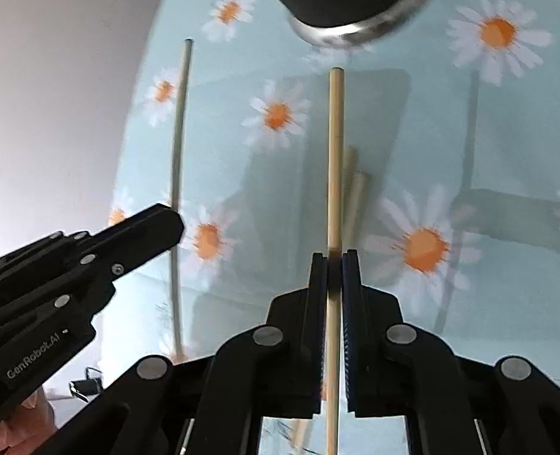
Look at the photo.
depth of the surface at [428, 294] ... 18.0 centimetres
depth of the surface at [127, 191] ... 34.3 centimetres
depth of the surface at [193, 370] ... 7.9 centimetres
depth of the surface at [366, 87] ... 21.0 centimetres
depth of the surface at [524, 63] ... 15.4 centimetres
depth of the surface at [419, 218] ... 18.6 centimetres
